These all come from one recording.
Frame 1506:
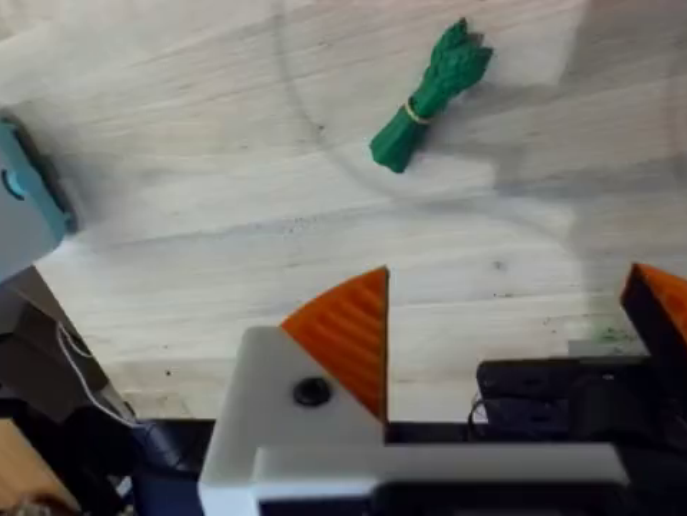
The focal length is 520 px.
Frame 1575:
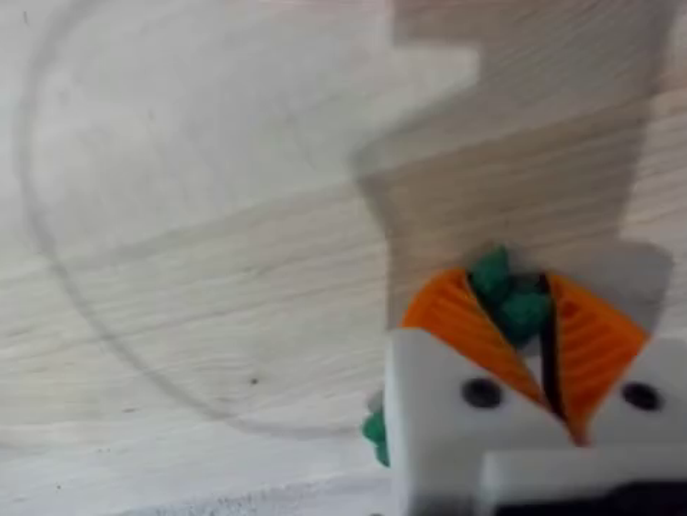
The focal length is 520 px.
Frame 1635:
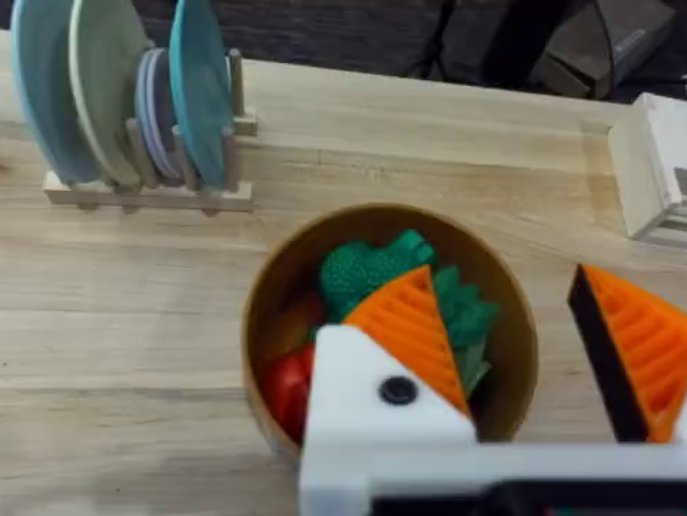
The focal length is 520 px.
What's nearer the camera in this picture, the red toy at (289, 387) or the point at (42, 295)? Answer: the red toy at (289, 387)
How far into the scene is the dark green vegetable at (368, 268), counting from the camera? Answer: ~24.0 centimeters
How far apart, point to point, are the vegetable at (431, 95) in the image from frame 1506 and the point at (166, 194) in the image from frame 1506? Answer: ~25.4 centimeters
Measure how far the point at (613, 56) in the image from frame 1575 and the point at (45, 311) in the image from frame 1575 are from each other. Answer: ~24.9 centimeters
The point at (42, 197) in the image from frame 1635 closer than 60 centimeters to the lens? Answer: yes
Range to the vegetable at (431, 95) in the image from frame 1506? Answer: ~30.9 centimeters
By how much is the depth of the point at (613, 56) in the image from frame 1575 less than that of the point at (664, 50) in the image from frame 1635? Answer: 178.6 centimeters
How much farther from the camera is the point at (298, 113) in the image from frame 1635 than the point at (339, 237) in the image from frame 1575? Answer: 21.6 centimeters
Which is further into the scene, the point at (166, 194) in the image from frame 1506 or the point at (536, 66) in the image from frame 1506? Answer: the point at (166, 194) in the image from frame 1506
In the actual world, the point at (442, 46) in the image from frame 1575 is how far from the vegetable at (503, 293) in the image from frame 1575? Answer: ~8.9 centimeters
